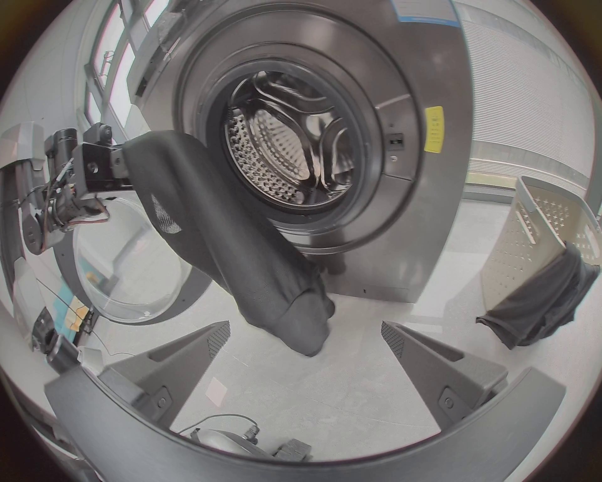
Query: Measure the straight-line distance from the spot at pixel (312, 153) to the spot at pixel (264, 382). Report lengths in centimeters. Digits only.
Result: 76.1
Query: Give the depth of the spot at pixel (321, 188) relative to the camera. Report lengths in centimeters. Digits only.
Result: 60.3
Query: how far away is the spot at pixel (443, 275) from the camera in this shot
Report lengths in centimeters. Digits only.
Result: 44.6
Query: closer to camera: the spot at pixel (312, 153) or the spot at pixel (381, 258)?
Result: spot at pixel (381, 258)
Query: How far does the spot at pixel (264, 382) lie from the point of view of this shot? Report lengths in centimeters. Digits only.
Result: 40.9
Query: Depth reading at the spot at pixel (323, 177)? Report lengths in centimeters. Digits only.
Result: 56.5
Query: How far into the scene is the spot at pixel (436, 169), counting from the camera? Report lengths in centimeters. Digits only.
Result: 16.0
